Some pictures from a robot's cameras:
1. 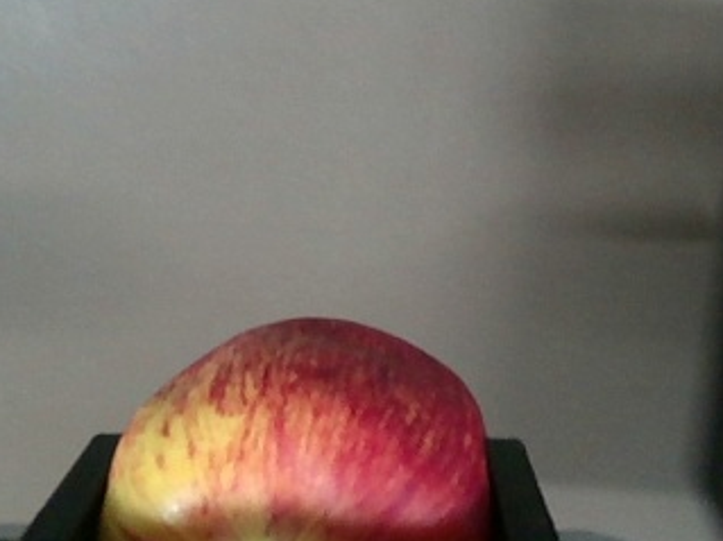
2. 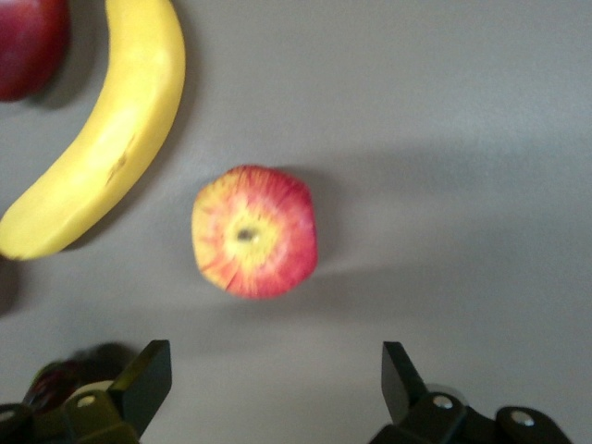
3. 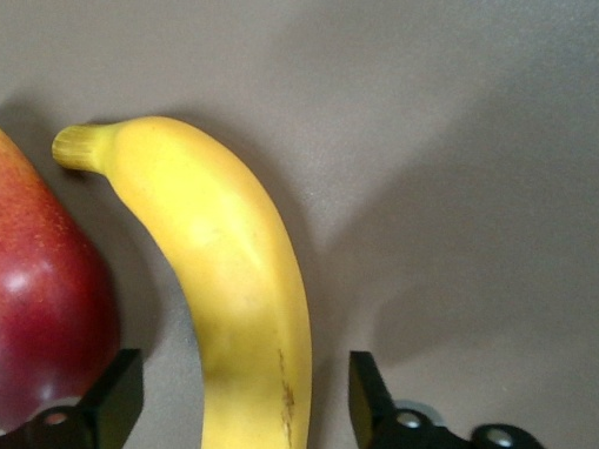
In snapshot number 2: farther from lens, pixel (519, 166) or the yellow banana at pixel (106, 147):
pixel (519, 166)
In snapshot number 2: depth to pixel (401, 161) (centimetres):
23
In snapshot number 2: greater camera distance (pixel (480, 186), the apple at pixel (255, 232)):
pixel (480, 186)
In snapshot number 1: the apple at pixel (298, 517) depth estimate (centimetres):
12
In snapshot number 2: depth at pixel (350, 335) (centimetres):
24
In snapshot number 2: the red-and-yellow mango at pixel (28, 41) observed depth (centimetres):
18
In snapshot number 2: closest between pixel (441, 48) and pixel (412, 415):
pixel (412, 415)
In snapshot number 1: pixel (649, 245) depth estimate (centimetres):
44
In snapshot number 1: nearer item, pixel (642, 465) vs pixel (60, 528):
pixel (60, 528)
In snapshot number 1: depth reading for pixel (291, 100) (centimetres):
43
